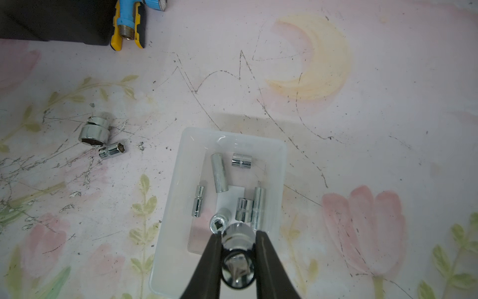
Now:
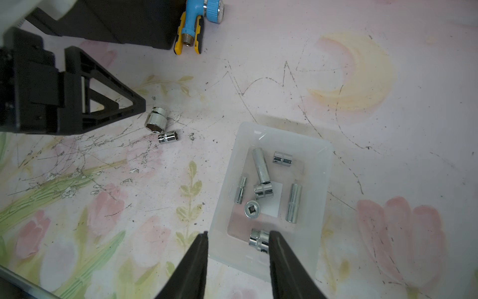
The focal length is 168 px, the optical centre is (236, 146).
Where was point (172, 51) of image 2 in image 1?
[109, 46]
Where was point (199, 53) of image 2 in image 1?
[143, 47]
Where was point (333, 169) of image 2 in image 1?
[297, 164]
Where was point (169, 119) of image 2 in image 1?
[112, 128]
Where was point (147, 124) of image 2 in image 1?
[82, 138]
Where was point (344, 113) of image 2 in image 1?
[305, 104]
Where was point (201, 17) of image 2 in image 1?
[140, 3]
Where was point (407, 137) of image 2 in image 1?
[367, 123]
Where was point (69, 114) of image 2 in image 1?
moved
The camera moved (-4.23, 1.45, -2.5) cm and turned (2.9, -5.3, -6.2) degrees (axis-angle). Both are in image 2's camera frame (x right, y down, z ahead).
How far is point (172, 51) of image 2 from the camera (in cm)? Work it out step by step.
In image 1: (109, 46)
Lens distortion: small, but non-square pixels can throw off triangulation
Depth by eye: about 34.4 cm
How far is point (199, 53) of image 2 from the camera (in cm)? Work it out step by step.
In image 1: (143, 47)
Lens distortion: small, but non-square pixels can throw off triangulation
Depth by eye: about 33.1 cm
